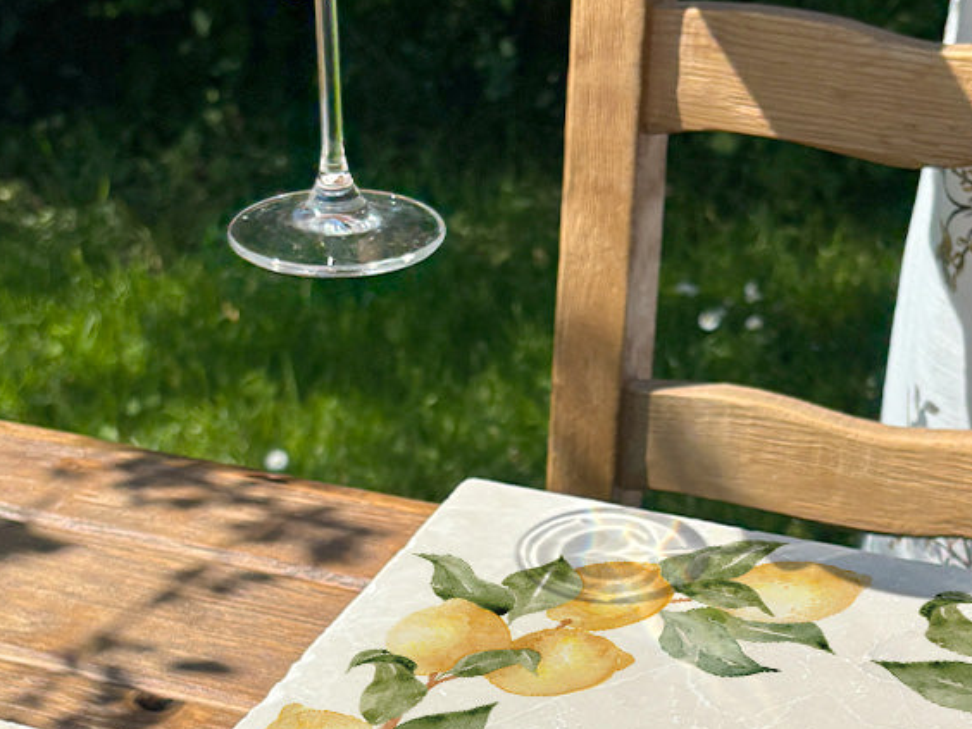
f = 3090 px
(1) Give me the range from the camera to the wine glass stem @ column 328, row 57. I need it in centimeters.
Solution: 94.4 centimeters
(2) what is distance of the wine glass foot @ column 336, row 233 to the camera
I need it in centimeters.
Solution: 96.4 centimeters
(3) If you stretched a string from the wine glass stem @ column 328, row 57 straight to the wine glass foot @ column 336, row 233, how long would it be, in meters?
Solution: 0.056 meters
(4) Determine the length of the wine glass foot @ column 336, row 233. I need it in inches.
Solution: 2.7 inches
